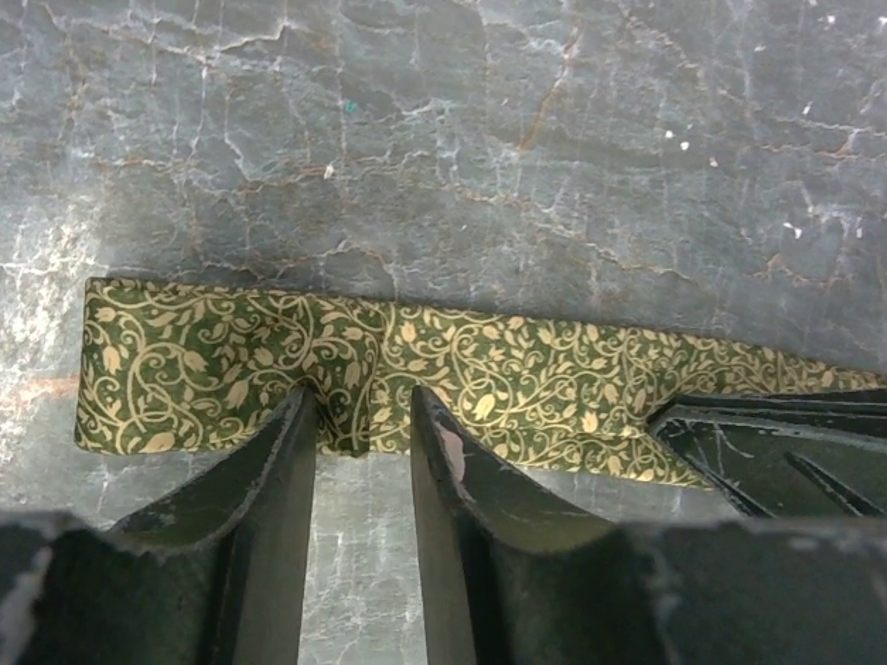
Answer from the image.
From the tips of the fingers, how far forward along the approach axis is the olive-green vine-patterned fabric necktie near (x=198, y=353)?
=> Approx. 0.7 centimeters
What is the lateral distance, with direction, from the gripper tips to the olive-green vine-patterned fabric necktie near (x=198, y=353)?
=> Left 3.8 centimeters
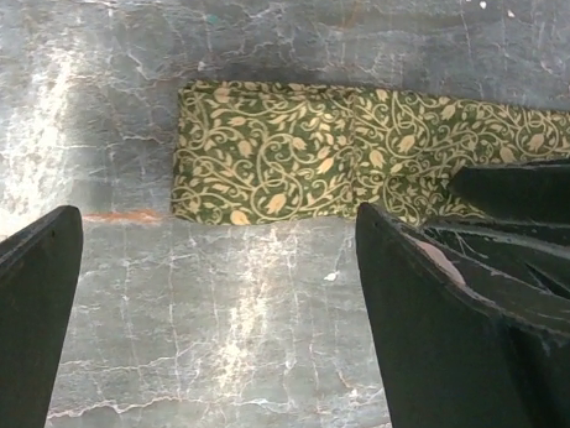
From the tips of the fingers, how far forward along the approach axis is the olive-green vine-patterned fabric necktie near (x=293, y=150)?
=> Approx. 3.4 centimeters
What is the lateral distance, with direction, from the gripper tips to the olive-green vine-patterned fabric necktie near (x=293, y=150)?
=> Right 2.6 centimeters
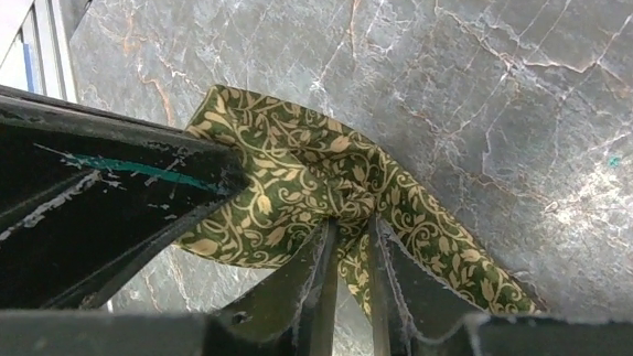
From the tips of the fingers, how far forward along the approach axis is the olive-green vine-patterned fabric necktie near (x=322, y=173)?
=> Approx. 0.6 centimeters
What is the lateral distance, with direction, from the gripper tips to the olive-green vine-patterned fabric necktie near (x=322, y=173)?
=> Left 0.8 centimeters
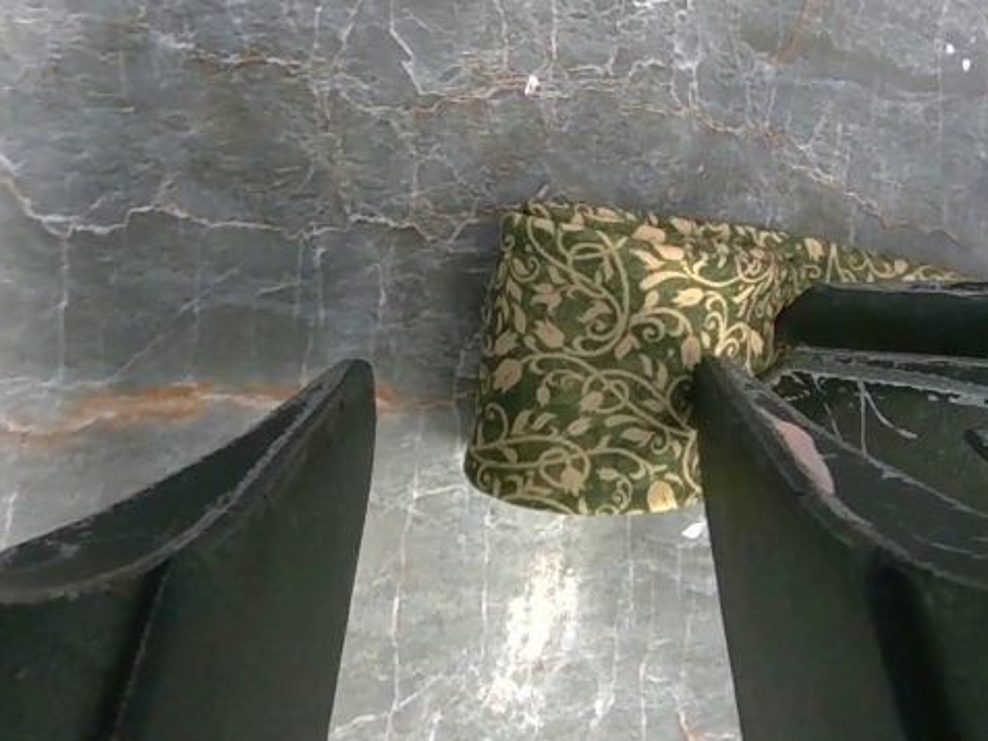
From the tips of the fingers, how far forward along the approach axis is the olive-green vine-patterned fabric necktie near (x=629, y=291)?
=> Approx. 1.0 centimeters
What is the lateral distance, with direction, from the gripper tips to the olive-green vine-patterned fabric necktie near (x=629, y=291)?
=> Right 1.6 centimeters
